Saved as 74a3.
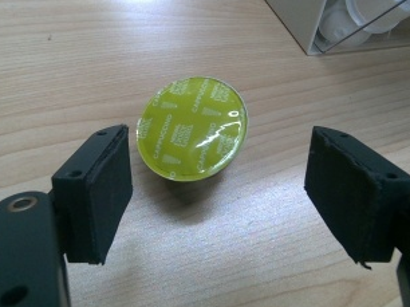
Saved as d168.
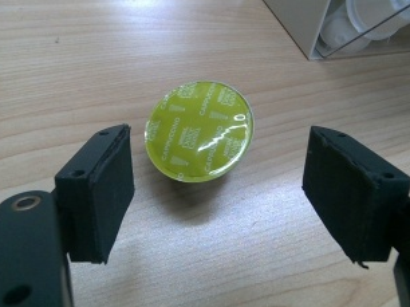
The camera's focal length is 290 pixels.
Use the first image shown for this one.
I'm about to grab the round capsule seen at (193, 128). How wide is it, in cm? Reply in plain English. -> Roughly 5 cm.
